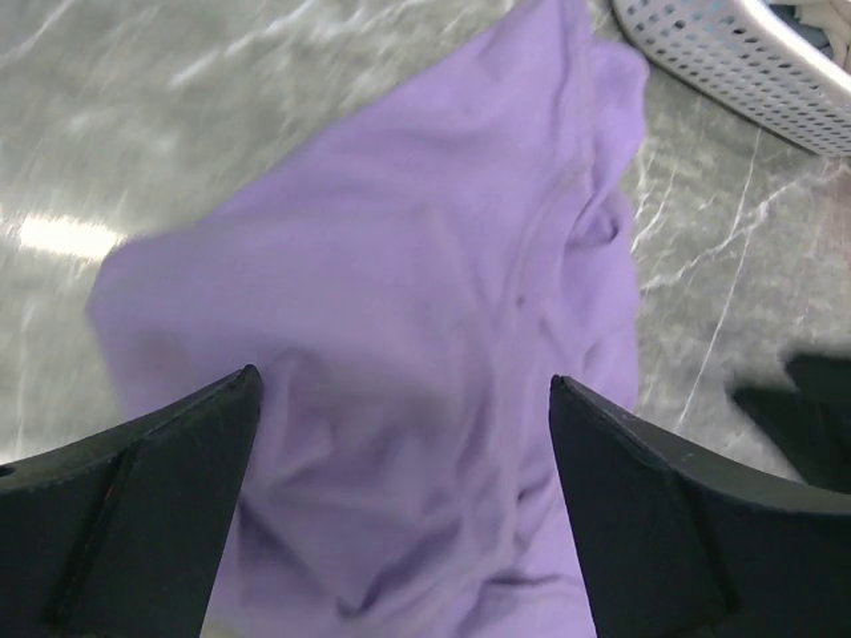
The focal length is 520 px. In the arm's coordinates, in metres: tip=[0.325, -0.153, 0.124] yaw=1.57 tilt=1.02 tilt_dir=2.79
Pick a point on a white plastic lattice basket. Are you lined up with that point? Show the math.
White plastic lattice basket: pixel (728, 47)
Going straight down, the gripper lands at: (301, 368)
Offset right in the picture: about 0.233 m
Offset up in the picture: about 0.190 m
Picture right, in the arm's axes = (cos(yaw), sin(yaw)) = (cos(1.57), sin(1.57)) = (0.001, 1.000)
Picture up, in the arm's axes = (-sin(yaw), cos(yaw)) = (-1.000, 0.001)
Move = offset right * picture right + offset up * picture up = 0.233 * (0.001, 1.000) + 0.190 * (-1.000, 0.001) = (-0.190, 0.233) m
New position = tip + move = (0.325, -0.153) + (-0.190, 0.233) = (0.135, 0.080) m
Distance to move = sqrt((-0.190)^2 + 0.233^2) = 0.301 m
Lined up (within 0.02 m)? 0.301 >= 0.02, so no
